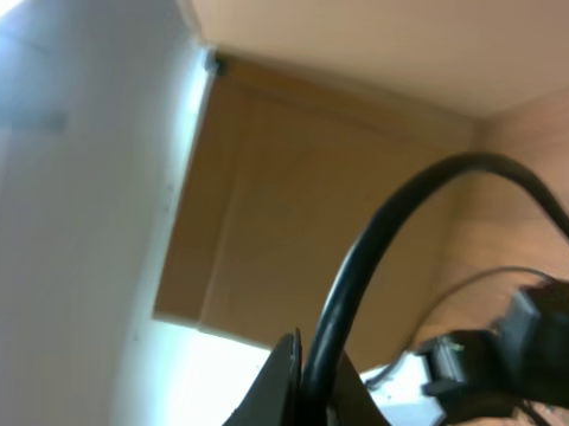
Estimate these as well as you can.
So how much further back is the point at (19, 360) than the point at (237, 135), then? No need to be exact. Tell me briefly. By about 4 ft.
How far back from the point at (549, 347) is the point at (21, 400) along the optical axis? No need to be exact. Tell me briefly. The point at (21, 400) sits 7 ft further back.
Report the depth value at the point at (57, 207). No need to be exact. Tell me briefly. I'd say 7 ft.
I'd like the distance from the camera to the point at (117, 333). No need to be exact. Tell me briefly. Roughly 7 ft from the viewpoint.
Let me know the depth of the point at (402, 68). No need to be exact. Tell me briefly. Maybe 3 ft.
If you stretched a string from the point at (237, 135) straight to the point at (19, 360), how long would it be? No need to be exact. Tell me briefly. I get 7 ft.
